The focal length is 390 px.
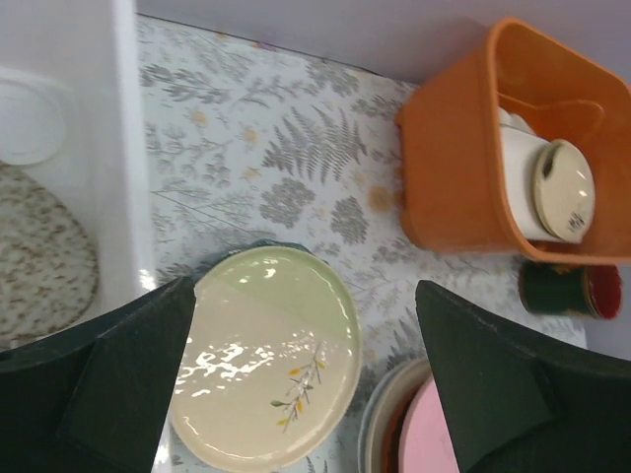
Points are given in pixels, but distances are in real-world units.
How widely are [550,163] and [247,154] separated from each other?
0.467 m

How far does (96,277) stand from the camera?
303 mm

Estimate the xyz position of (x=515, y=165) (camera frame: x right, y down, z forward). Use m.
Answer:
(0.301, -0.109, 0.556)

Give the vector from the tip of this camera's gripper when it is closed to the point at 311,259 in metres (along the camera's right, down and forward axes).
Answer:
(0.005, 0.002, 0.242)

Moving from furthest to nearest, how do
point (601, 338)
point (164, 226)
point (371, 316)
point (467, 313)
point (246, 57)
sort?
point (601, 338) → point (371, 316) → point (246, 57) → point (164, 226) → point (467, 313)

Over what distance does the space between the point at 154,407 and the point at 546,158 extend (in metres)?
0.638

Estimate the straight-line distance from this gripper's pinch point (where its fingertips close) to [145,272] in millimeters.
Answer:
102

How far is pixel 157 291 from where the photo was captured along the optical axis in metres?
0.127

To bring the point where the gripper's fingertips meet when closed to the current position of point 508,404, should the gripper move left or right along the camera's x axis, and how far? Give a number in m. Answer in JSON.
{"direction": "right", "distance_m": 0.044}

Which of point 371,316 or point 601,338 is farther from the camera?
point 601,338

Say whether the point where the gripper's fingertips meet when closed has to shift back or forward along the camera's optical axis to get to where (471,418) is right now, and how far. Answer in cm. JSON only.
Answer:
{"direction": "back", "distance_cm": 5.0}

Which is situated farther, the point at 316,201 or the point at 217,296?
the point at 316,201

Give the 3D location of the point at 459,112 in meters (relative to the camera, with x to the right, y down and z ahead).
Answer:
(0.170, -0.142, 0.430)

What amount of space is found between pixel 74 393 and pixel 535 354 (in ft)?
0.300

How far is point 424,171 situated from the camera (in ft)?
1.583

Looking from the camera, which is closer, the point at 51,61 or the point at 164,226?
the point at 51,61

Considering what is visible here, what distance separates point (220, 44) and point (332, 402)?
0.407 m

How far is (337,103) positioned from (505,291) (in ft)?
1.360

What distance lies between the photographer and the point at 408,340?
51.8 centimetres

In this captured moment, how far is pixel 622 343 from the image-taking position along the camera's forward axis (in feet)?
2.451

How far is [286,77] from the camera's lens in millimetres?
465

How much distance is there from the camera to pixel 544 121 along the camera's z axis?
0.643 m

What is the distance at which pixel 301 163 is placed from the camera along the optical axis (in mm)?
462

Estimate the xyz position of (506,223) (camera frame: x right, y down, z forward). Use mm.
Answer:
(197, -17, 382)

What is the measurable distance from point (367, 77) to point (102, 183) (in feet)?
1.249

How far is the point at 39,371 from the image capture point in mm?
65

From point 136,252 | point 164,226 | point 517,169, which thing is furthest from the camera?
point 517,169
